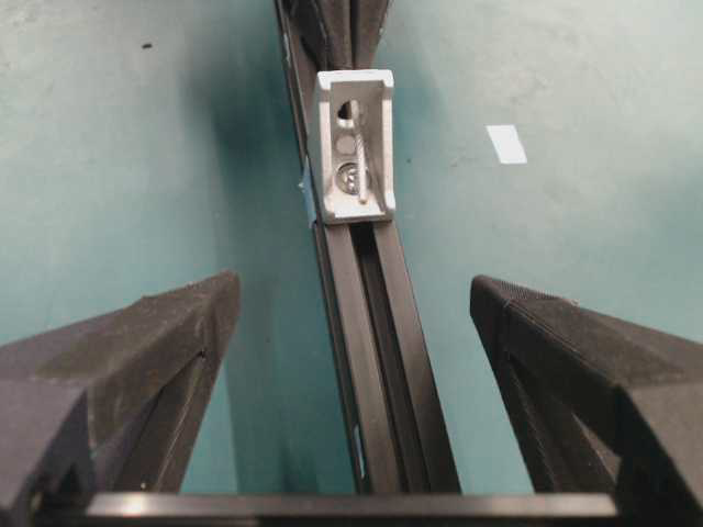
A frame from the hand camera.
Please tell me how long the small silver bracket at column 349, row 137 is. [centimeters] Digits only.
3.7
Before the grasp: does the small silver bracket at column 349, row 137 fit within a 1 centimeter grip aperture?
no
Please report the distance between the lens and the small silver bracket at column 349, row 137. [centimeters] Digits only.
18.4
